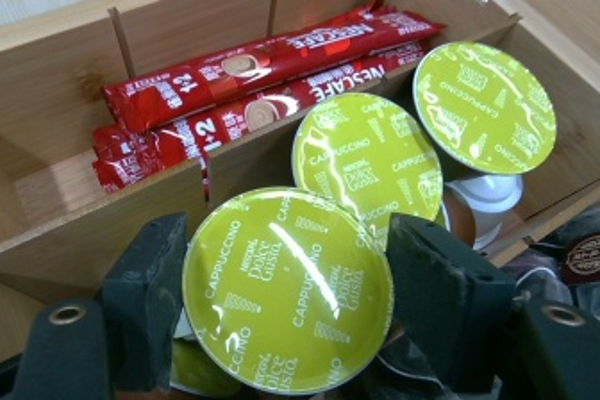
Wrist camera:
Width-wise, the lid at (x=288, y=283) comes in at 4 cm.
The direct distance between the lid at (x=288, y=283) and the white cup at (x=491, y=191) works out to 11 cm.
